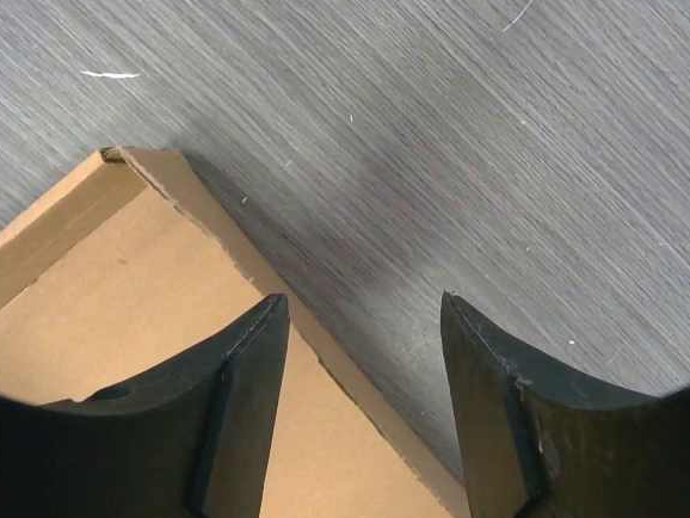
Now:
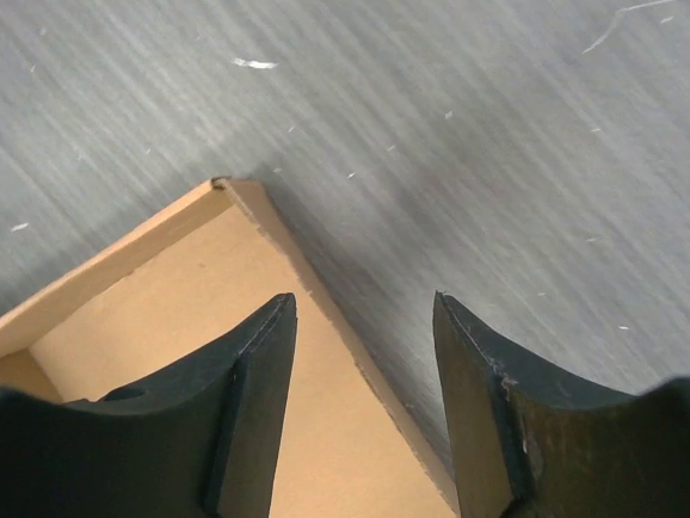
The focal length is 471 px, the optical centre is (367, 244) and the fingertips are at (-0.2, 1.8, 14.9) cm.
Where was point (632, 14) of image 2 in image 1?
out of view
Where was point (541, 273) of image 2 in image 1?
[476, 291]
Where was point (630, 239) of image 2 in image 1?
[571, 244]
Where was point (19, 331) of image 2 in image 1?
out of view
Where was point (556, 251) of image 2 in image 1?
[491, 265]
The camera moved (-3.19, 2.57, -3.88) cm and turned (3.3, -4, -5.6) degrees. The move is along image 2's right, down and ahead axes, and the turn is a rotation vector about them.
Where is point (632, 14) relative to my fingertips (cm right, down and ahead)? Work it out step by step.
Match in image 1: out of view, so can't triangulate
Estimated depth ~ 24.6 cm
Right of the camera ~ 14.0 cm
Down from the camera ~ -12.2 cm
From the fingertips = (right, down, depth) - fingertips = (14.0, -12.2, 24.6) - (-0.2, 1.8, 14.9) = (14.2, -14.0, 9.7) cm
Between the fingers? no
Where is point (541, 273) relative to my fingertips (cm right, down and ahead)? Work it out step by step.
Match in image 1: (476, 291)
Lens distortion: small
Without the rotation = (476, 291) rotated by (-3.3, 4, 5.6) degrees = (506, 332)
Shift in y = 332 - 273 = 59 px
Pixels from centre = 332 - 244 = 88 px
Depth = (focal length * move down - pixels from centre * move ahead) / shift = (471 * 2.57 - 88 * (-3.88)) / 59 = (1210.47 - (-341.44)) / 59 = 1551.91 / 59 = 26.3 cm
Right of the camera = (x - centre x) * depth / focal length = (541 - 367) * 26.3 / 471 = 9.7 cm
Down from the camera = (y - centre y) * depth / focal length = (273 - 244) * 26.3 / 471 = 1.6 cm
From the fingertips = (right, down, depth) - fingertips = (9.7, 1.6, 26.3) - (-0.2, 1.8, 14.9) = (9.9, -0.2, 11.4) cm
Between the fingers? no
